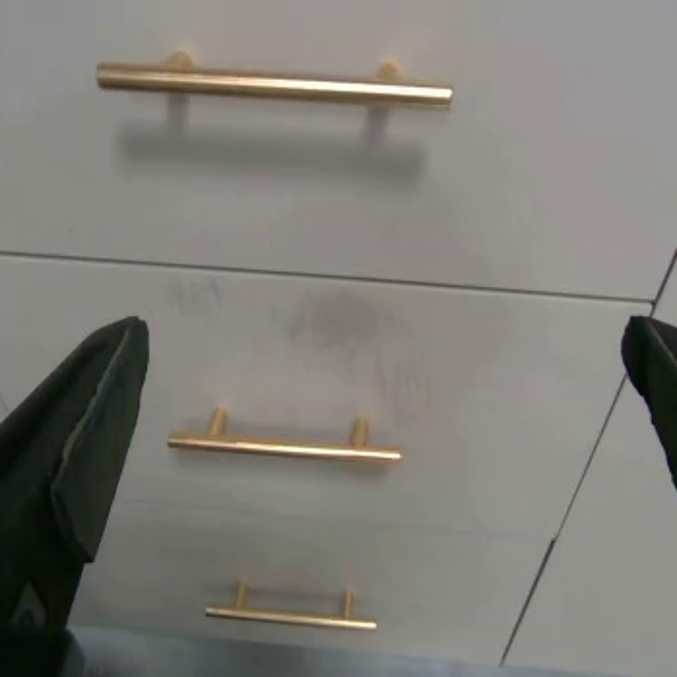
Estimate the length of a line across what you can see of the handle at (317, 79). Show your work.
Actual size ≈ 14.2 cm
Edge pixels: (97, 66), (450, 88)
Apparent size = √((450 − 97)² + (88 − 66)²) = 354 px
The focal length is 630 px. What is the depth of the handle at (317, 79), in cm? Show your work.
Depth = focal length × actual size ÷ apparent size = 630 × 14.2 ÷ 354 = 25.3 cm
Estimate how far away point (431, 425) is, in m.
0.420
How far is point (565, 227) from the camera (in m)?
0.319
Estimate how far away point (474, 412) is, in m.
0.409
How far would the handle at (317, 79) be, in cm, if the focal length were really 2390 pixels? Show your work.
Depth = focal length × actual size ÷ apparent size = 2390 × 14.2 ÷ 354 = 95.9 cm
